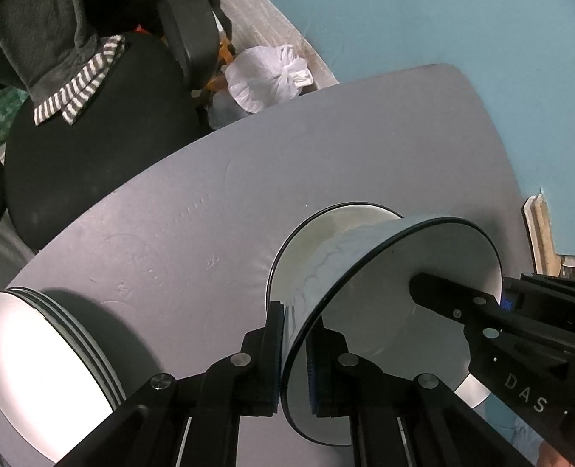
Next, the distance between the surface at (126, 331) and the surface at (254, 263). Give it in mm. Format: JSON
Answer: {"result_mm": 113}
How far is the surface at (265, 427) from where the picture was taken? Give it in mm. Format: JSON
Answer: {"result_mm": 175}
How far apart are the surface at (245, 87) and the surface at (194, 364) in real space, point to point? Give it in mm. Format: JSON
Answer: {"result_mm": 571}
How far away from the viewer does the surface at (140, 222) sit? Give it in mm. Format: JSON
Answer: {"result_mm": 165}
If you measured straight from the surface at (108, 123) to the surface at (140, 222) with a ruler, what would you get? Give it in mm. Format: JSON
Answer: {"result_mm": 335}
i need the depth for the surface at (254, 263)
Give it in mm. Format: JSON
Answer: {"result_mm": 181}
